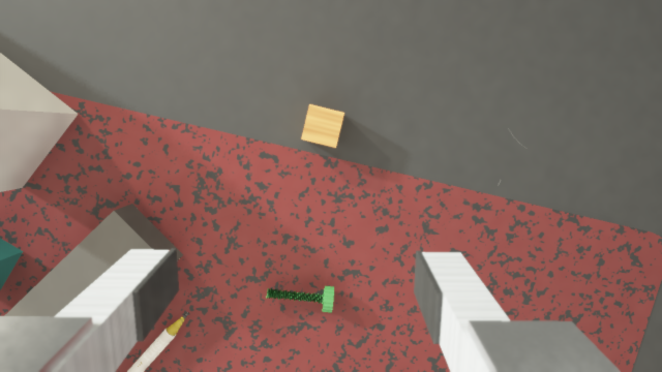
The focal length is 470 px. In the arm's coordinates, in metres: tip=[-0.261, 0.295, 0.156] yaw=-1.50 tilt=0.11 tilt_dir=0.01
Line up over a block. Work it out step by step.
Block: at (323, 125)
Going straight down, the gripper lands at: (310, 205)
Offset right in the image ≈ 0.007 m
Offset up in the image ≈ 0.046 m
Image right, in the arm's axes = (cos(yaw), sin(yaw)) = (cos(-1.50), sin(-1.50)) = (0.071, -0.997)
Image up, in the arm's axes = (-sin(yaw), cos(yaw)) = (0.997, 0.071)
Move = offset right * image right + offset up * image up = 0.007 * (0.071, -0.997) + 0.046 * (0.997, 0.071) = (0.046, -0.004) m
Goal = tip + move = (-0.261, 0.295) + (0.046, -0.004) = (-0.215, 0.291) m
Distance to move = sqrt(0.046^2 + (-0.004)^2) = 0.046 m
Lined up before the move (within 0.02 m)? 0.046 >= 0.02, so no
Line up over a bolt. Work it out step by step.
Bolt: at (306, 297)
Going straight down, the gripper lands at: (310, 205)
Offset right in the image ≈ -0.002 m
Offset up in the image ≈ -0.050 m
Image right, in the arm's axes = (cos(yaw), sin(yaw)) = (cos(-1.50), sin(-1.50)) = (0.071, -0.997)
Image up, in the arm's axes = (-sin(yaw), cos(yaw)) = (0.997, 0.071)
Move = offset right * image right + offset up * image up = -0.002 * (0.071, -0.997) + (-0.050) * (0.997, 0.071) = (-0.050, -0.002) m
Goal = tip + move = (-0.261, 0.295) + (-0.050, -0.002) = (-0.311, 0.293) m
Distance to move = sqrt((-0.050)^2 + (-0.002)^2) = 0.050 m
Lined up before the move (within 0.02 m)? 0.050 >= 0.02, so no
